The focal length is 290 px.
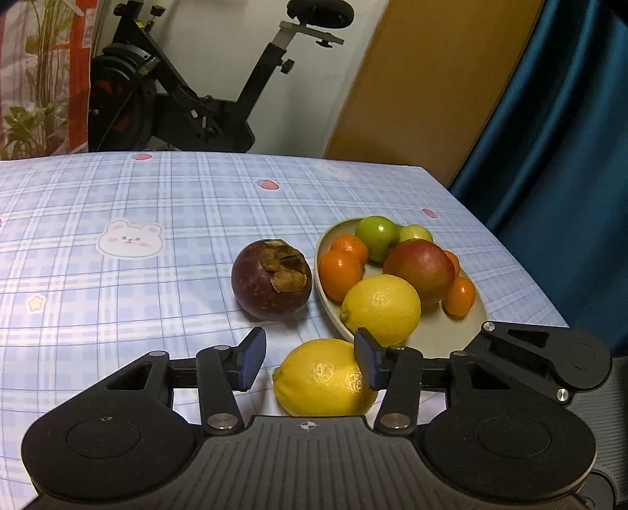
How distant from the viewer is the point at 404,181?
0.521m

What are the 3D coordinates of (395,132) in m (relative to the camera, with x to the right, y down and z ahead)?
(0.186, -0.299, 0.599)

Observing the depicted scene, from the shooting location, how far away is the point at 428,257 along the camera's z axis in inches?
9.55

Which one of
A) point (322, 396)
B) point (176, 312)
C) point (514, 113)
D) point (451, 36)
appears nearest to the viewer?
point (322, 396)

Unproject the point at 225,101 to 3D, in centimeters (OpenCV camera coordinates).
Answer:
(-30.0, -56.5, 88.1)

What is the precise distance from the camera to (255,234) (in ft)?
0.941

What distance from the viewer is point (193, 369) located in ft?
0.300

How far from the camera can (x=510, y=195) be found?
1.831 ft

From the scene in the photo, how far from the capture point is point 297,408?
0.454 feet

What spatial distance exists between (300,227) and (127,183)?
20.9 cm

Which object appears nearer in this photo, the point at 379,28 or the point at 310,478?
the point at 310,478

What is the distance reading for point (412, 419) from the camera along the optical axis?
0.060 m

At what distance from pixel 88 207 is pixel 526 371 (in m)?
0.380

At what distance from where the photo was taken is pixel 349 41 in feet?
3.127

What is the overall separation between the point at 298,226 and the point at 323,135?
1.083m

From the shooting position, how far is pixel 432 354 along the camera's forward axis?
0.242 metres

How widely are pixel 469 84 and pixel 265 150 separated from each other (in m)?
0.968

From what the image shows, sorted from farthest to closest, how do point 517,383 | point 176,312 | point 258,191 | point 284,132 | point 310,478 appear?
point 284,132, point 258,191, point 176,312, point 517,383, point 310,478

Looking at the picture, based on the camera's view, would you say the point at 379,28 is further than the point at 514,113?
No

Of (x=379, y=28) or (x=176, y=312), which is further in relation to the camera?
(x=379, y=28)

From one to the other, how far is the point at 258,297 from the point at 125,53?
3.621 feet

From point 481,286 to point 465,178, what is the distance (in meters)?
0.414

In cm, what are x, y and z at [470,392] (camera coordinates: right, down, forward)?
(4.3, 3.5, 6.7)
